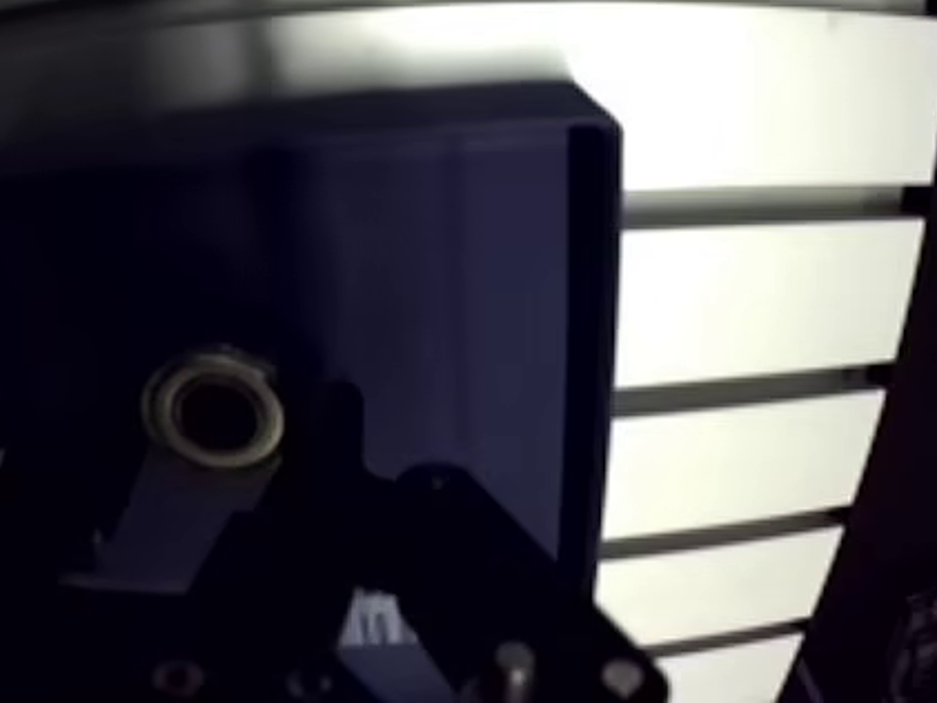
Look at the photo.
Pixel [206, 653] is 10.8 centimetres above the table.
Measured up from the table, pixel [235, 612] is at 10.0 centimetres.
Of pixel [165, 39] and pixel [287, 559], pixel [165, 39] is lower.
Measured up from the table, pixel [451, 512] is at 7.3 centimetres.
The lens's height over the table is 16.6 centimetres.
